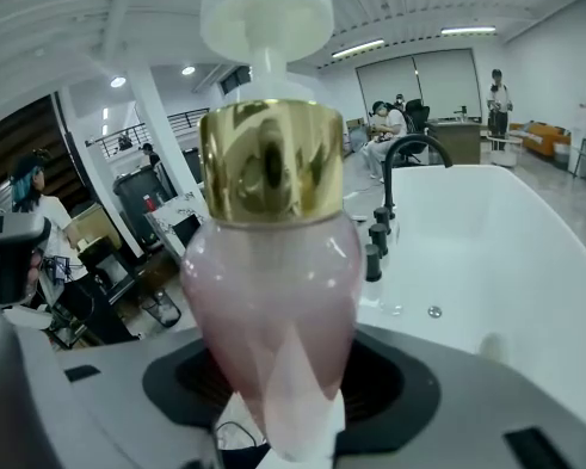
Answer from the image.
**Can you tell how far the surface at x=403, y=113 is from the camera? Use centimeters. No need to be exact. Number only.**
204

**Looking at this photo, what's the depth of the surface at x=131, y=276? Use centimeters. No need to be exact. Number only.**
132

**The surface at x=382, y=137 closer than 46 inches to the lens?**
no

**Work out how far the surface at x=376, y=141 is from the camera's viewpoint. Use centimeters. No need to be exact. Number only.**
230

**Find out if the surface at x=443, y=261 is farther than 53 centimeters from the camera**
yes

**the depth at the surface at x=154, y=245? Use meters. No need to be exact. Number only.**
1.93

